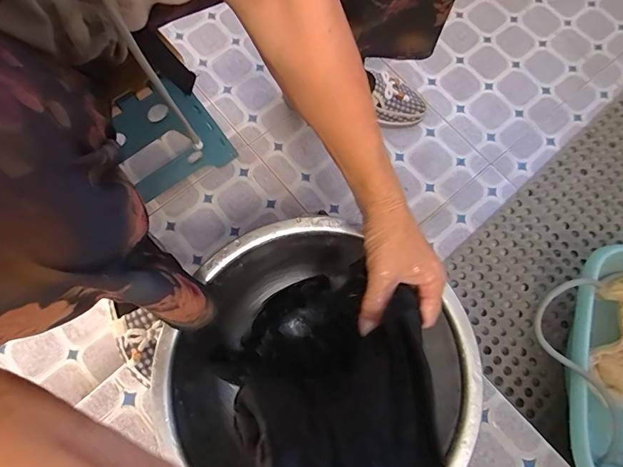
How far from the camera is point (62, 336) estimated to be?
2.051ft

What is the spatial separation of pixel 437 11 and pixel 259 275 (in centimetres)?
39.4

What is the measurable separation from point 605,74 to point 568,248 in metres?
0.37

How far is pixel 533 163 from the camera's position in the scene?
690mm

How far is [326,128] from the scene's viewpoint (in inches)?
13.74

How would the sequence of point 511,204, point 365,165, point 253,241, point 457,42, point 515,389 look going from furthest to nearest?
point 457,42
point 511,204
point 515,389
point 253,241
point 365,165

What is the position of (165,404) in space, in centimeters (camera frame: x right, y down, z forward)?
(-14.5, 17.1, 40.8)

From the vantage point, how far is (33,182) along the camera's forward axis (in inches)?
5.11

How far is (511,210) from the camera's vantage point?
669 millimetres

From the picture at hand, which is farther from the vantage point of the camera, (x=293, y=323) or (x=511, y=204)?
(x=511, y=204)

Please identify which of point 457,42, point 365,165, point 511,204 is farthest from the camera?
point 457,42

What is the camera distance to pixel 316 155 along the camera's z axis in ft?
2.29

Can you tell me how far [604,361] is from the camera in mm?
521

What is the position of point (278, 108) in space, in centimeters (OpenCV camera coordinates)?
(-5.8, -22.6, 73.0)

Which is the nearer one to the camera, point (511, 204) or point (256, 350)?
point (256, 350)

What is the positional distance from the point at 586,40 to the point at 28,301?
0.98 metres

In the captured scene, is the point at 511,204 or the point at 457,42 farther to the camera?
the point at 457,42

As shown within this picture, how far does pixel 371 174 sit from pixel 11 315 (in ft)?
0.88

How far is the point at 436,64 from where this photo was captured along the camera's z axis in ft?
2.50

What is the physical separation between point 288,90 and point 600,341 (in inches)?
21.31

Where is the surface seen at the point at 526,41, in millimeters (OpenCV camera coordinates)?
(422, -376, 776)

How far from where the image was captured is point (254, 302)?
1.618 ft

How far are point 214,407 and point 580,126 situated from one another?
764mm
